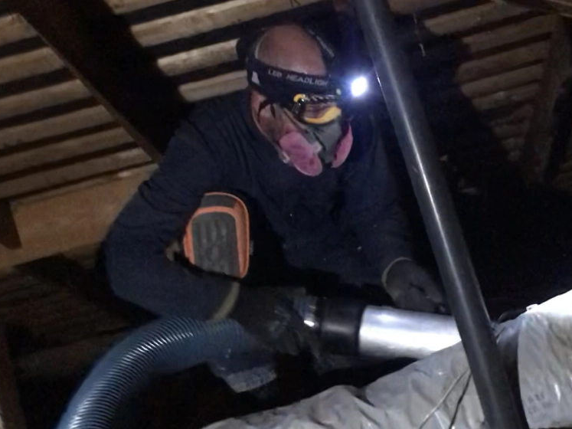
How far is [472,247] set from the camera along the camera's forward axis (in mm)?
3153

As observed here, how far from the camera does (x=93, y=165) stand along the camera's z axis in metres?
2.16

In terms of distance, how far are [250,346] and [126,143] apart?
26.2 inches

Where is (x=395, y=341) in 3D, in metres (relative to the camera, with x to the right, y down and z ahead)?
(0.21, 0.25, 1.52)

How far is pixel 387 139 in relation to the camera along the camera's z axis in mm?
2402

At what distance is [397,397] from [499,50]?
128 cm

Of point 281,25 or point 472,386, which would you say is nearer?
point 472,386

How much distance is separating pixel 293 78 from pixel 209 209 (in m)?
0.35

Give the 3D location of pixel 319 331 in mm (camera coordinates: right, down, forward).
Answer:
(73, 254, 1684)

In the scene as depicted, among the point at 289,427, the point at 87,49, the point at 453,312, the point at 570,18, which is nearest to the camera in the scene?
the point at 453,312

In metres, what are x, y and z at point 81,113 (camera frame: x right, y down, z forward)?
(-0.50, -0.25, 1.89)

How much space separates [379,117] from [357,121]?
0.29m

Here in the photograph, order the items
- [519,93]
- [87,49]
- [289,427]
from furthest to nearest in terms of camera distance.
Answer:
[519,93] > [87,49] > [289,427]

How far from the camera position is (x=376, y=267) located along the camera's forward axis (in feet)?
6.94

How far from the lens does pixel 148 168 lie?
224 cm

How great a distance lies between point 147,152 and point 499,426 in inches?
52.9

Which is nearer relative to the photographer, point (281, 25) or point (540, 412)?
point (540, 412)

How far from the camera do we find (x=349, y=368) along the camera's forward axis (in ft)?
6.70

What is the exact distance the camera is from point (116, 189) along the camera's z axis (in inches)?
88.3

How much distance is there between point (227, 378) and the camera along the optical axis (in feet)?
6.58

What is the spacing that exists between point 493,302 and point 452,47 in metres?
0.70

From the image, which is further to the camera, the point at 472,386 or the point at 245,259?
the point at 245,259

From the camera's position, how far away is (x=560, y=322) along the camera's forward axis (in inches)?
48.0
